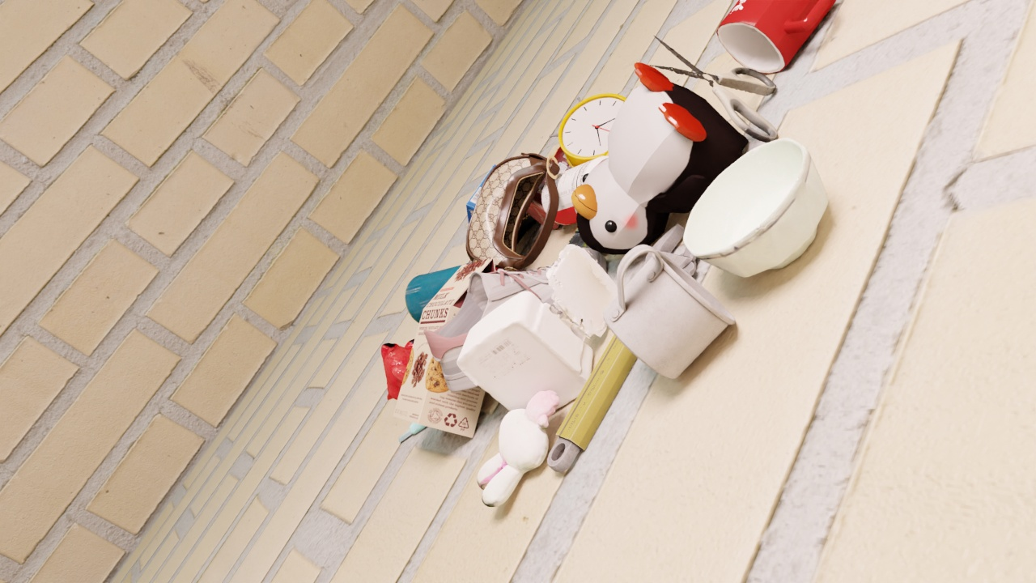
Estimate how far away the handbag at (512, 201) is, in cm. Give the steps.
Edge pixels: (519, 154), (519, 270)
True size ~ 15.3 cm
Size in pixels = 270 - 154 = 116 px
Focal length ~ 740 px
Distance from the camera = focal length * true size / size in pixels = 740 * 15.3 / 116 = 97.6 cm
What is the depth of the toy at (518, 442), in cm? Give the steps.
Edge pixels: (545, 390), (492, 507)
True size ~ 12.1 cm
Size in pixels = sqrt((545 - 492)**2 + (507 - 390)**2) = 128 px
Distance from the camera = focal length * true size / size in pixels = 740 * 12.1 / 128 = 70.0 cm
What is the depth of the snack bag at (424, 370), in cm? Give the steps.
Edge pixels: (470, 261), (460, 435)
True size ~ 20.9 cm
Size in pixels = sqrt((470 - 460)**2 + (435 - 261)**2) = 174 px
Distance from the camera = focal length * true size / size in pixels = 740 * 20.9 / 174 = 88.9 cm
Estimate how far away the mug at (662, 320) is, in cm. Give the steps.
Edge pixels: (623, 256), (711, 344)
True size ~ 9.7 cm
Size in pixels = sqrt((711 - 623)**2 + (344 - 256)**2) = 124 px
Distance from the camera = focal length * true size / size in pixels = 740 * 9.7 / 124 = 57.9 cm
